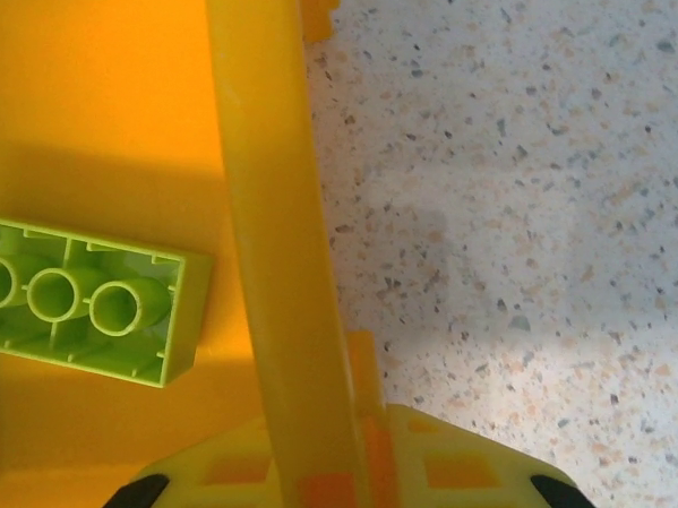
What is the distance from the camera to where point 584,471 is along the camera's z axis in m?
0.12

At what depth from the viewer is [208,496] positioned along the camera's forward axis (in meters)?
0.06

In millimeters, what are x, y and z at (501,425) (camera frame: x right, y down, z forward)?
(45, 48, 121)

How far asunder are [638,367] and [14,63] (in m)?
0.20

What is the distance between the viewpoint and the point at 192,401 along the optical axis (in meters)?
0.12

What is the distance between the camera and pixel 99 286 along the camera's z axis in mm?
117

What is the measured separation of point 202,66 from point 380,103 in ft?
0.17

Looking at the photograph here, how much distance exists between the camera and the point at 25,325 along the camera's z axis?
0.12 m

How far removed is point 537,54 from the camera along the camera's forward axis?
0.389 ft

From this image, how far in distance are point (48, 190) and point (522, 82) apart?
0.14m

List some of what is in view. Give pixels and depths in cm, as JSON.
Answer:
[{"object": "light green brick", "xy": [78, 299], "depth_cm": 11.0}]

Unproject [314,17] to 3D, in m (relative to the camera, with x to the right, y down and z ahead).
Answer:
(-0.006, -0.061, 0.115)

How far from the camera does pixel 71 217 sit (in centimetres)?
12.9

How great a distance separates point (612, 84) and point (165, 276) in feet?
0.43

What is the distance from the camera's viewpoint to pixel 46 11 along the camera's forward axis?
128 millimetres
